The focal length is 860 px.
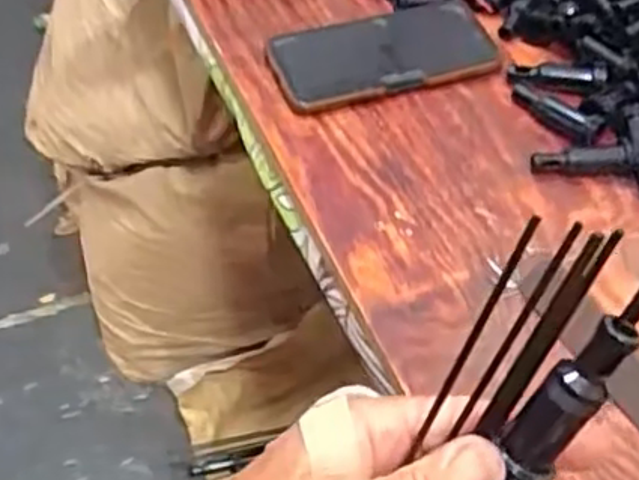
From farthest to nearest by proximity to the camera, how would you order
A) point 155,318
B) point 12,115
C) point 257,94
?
point 12,115 → point 155,318 → point 257,94

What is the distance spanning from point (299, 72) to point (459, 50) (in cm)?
12.4

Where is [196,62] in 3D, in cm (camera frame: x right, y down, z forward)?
(-14.0, -20.1, 96.7)

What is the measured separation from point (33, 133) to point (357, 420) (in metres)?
1.040

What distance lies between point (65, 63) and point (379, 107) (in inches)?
26.80

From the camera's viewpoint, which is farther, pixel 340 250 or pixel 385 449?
pixel 340 250

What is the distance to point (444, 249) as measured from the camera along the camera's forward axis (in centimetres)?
53.8

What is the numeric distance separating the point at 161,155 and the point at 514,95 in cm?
53.3

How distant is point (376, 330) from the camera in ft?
1.641

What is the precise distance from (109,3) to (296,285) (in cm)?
45.1

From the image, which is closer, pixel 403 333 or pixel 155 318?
pixel 403 333

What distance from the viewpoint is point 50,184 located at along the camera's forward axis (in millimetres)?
1634

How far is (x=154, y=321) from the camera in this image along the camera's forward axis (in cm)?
126.6

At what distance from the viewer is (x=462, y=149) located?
1.966 feet

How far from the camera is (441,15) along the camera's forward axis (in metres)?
0.683

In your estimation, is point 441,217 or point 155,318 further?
point 155,318

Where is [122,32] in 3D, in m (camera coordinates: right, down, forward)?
(-0.243, -0.256, 1.050)

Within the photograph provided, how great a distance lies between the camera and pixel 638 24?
0.628m

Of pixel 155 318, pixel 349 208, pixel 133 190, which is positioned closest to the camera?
pixel 349 208

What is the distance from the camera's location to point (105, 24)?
108.0 cm

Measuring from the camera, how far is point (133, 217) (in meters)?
1.158

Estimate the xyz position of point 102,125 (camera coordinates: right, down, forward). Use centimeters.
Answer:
(-28.0, -14.8, 110.1)

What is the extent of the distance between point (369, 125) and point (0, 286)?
1.048 m
